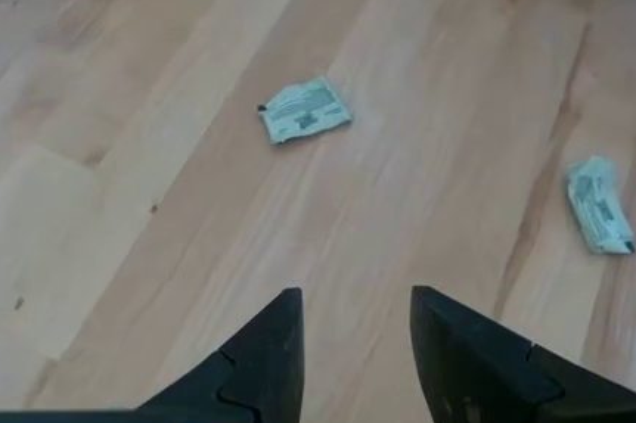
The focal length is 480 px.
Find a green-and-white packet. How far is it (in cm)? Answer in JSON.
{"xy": [592, 176], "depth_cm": 26.7}
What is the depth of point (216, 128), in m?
0.287
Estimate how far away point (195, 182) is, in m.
0.274
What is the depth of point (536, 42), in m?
0.309
